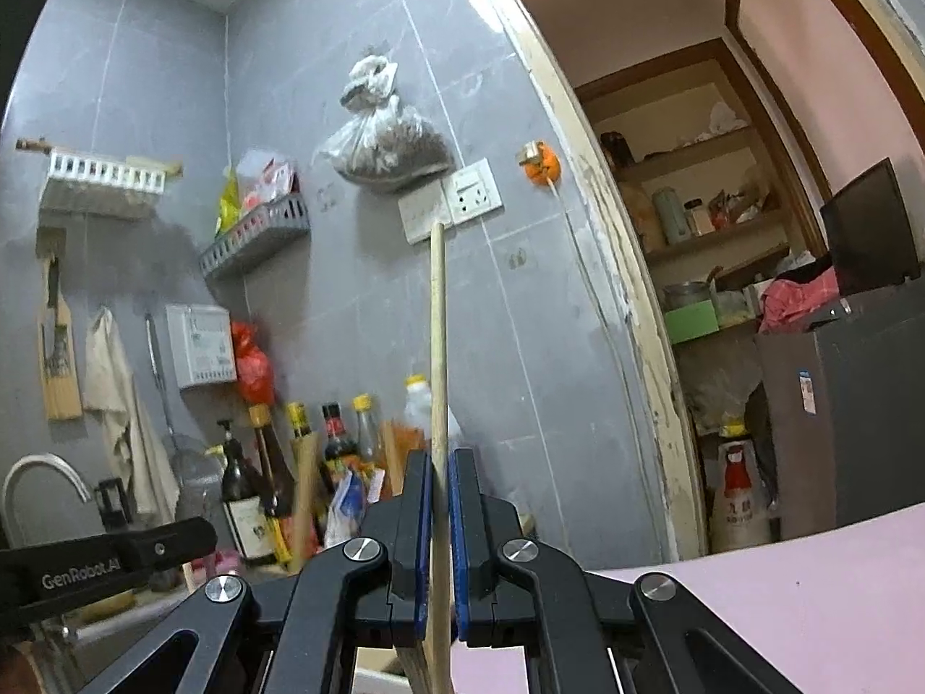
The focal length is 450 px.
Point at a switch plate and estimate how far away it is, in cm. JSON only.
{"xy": [471, 189], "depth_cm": 66.1}
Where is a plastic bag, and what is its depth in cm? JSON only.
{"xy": [387, 147], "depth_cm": 64.1}
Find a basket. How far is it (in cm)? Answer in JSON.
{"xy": [278, 222], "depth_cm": 76.7}
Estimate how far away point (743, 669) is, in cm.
4.1
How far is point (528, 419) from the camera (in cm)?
64.0
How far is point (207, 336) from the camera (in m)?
0.766
